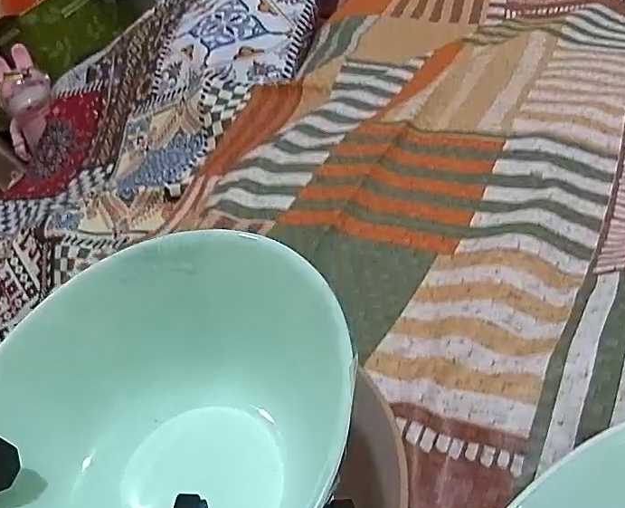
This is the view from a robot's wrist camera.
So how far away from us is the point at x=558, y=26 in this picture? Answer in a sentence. I'd estimate 0.472 meters.
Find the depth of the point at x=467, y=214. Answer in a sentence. That's 0.317 meters.
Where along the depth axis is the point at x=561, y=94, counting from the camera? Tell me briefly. Somewhere near 0.382 meters.
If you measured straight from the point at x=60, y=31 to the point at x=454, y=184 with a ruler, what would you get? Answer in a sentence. I'd say 1.372 meters.
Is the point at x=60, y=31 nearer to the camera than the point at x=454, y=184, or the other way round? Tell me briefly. Going with the point at x=454, y=184.
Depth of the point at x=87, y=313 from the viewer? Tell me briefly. 0.185 meters or so.
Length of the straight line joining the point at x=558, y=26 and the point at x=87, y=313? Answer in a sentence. That's roughly 0.493 meters.
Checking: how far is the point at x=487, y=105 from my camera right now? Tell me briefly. Close to 0.397 meters.
